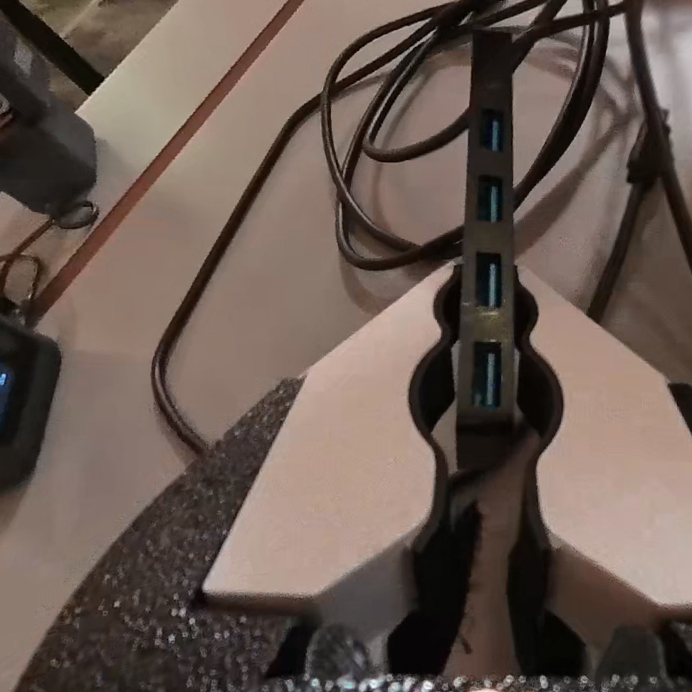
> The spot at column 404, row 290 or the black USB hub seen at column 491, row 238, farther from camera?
the spot at column 404, row 290
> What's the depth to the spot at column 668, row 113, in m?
0.19 m
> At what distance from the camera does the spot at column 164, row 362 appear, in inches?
11 in
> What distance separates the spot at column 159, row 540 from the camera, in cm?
8 cm
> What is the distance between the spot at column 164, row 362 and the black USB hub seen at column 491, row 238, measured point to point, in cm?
19 cm
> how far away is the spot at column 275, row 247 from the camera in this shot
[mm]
275 mm
